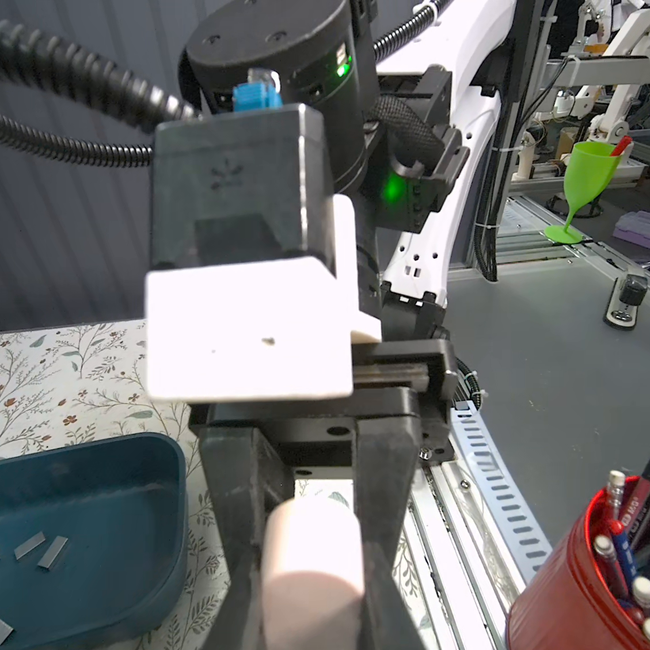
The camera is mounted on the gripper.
(1) Is the dark teal tray seen at (x=103, y=493) within a radius of 24 centimetres around the gripper fingertips?
A) Yes B) No
Solution: B
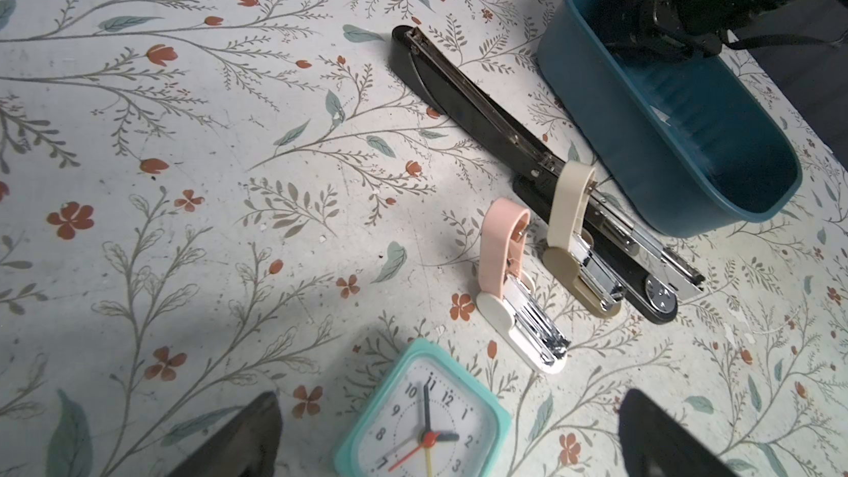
(2) Is the teal clock seen at (x=419, y=450) within a radius of 4.1 centimetres around the gripper fingertips?
A) No B) Yes
Solution: A
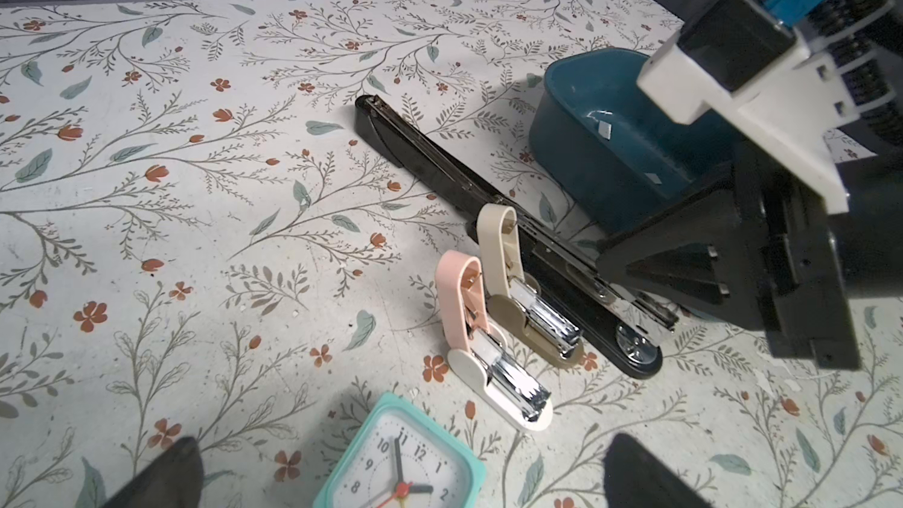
(3) Is the teal alarm clock seen at (x=399, y=493) within a radius of 16 centimetres around the gripper fingertips?
A) No B) Yes
Solution: B
